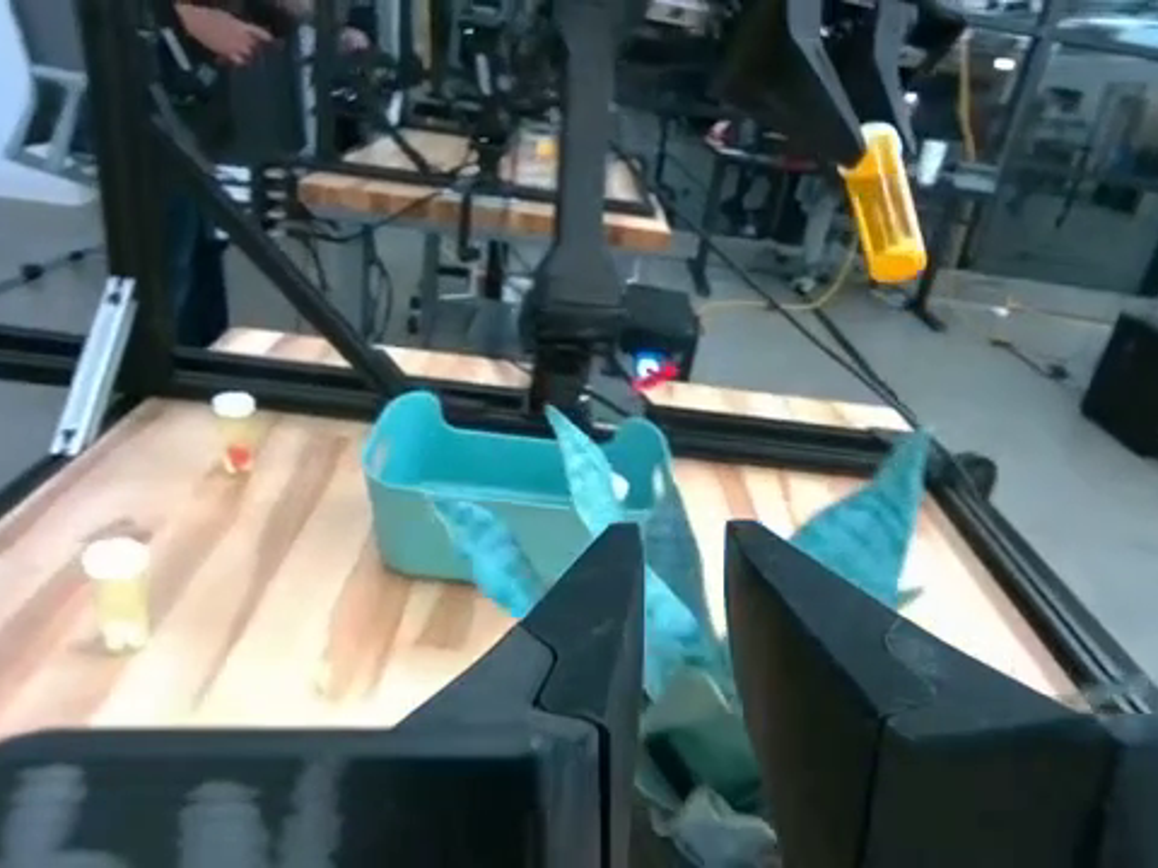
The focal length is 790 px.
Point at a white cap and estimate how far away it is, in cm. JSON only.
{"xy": [114, 558], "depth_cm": 41.3}
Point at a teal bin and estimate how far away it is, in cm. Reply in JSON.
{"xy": [430, 459], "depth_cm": 60.6}
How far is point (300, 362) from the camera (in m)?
0.761
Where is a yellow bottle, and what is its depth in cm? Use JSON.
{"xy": [876, 179], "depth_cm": 32.3}
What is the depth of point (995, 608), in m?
0.593
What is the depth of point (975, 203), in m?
4.407
